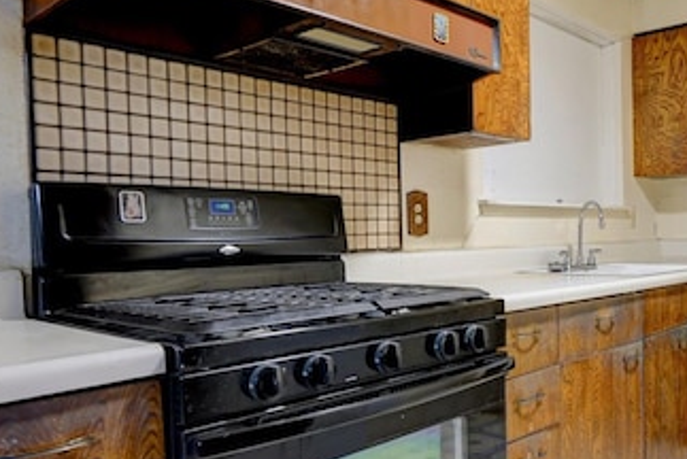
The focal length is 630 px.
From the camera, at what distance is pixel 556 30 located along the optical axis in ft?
9.73

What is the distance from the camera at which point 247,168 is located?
5.68 ft

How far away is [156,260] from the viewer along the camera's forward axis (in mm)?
1489

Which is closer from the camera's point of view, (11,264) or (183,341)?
(183,341)

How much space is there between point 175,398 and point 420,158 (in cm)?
141

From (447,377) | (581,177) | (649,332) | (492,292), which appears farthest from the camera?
(581,177)

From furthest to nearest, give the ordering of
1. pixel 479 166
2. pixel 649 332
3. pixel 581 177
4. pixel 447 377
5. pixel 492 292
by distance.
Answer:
pixel 581 177 → pixel 479 166 → pixel 649 332 → pixel 492 292 → pixel 447 377

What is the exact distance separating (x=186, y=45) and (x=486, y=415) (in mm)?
1099

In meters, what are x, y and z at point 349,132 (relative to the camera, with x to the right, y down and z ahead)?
(0.03, -0.29, 1.96)

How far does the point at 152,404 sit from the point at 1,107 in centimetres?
77

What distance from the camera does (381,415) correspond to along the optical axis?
1147 millimetres

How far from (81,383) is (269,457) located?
293 millimetres

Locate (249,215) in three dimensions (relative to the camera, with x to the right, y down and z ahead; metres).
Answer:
(-0.22, -0.03, 1.65)

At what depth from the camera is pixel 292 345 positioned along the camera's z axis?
1047mm

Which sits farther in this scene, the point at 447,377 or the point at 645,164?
the point at 645,164

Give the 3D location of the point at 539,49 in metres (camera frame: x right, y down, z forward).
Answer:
(0.91, -0.83, 2.86)

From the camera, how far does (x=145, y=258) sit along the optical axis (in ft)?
4.84

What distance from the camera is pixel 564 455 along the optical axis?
1654 millimetres

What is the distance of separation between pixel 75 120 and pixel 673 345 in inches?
78.2

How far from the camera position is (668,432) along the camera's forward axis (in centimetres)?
211

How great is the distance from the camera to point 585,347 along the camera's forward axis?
1.73 metres

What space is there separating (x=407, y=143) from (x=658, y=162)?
184 cm

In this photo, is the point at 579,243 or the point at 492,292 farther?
the point at 579,243
